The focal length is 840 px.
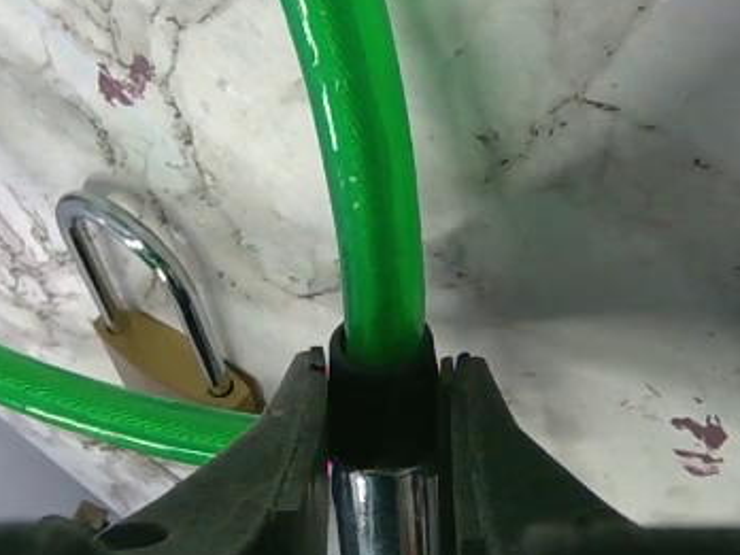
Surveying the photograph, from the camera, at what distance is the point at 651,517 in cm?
18.0

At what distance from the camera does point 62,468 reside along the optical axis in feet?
2.121

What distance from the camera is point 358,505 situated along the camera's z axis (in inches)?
4.34

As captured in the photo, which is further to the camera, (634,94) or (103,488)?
(103,488)

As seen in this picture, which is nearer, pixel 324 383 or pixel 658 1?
pixel 658 1

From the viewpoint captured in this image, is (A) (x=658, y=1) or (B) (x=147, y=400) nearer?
(A) (x=658, y=1)

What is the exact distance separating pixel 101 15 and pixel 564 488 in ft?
0.413

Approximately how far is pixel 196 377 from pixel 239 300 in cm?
4.6

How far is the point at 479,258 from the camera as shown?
148 mm

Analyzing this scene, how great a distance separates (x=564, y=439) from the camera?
0.583 feet

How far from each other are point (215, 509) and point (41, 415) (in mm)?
109

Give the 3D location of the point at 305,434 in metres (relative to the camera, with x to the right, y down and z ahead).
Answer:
(-0.008, 0.020, 0.107)

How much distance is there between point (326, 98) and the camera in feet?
0.356

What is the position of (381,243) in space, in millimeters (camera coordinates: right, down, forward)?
(2, -5, 118)

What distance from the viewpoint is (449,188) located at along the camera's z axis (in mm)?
138

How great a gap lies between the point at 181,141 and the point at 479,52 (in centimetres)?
8.5

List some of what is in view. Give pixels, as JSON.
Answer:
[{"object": "green cable", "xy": [311, 28]}]

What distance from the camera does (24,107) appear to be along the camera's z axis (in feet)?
0.693
